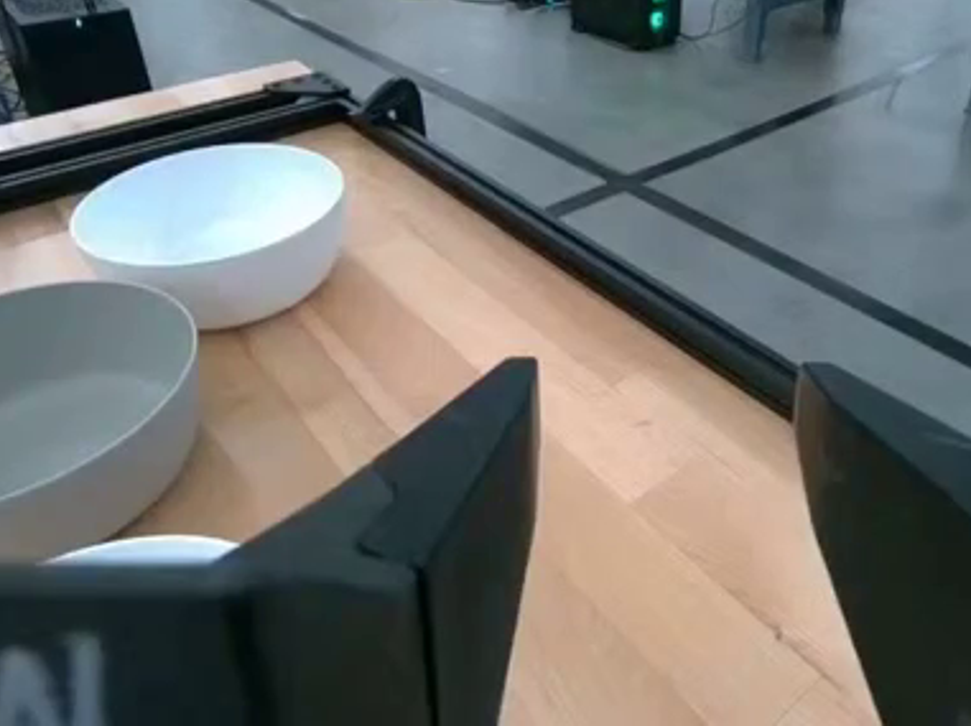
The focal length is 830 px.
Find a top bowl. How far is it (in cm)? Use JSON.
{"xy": [215, 225], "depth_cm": 55.8}
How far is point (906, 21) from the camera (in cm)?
378.6
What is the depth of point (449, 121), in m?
2.882
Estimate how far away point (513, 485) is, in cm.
8.8
